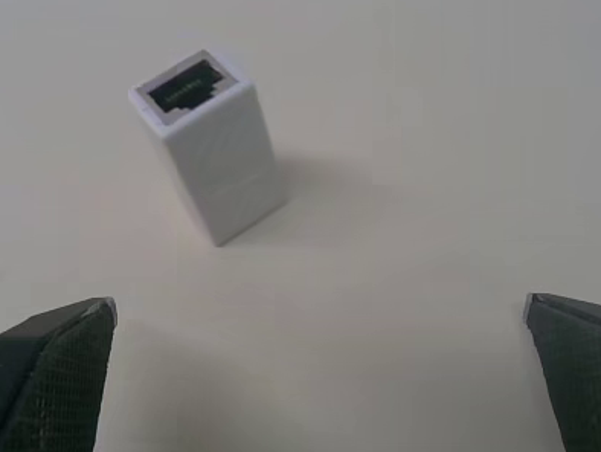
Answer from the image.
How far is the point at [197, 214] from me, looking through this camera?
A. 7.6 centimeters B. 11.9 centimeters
B. 11.9 centimeters
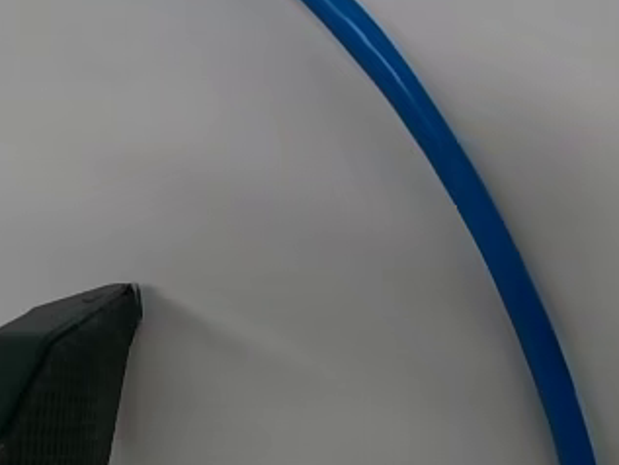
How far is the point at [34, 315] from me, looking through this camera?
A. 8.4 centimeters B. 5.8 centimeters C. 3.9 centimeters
A. 8.4 centimeters
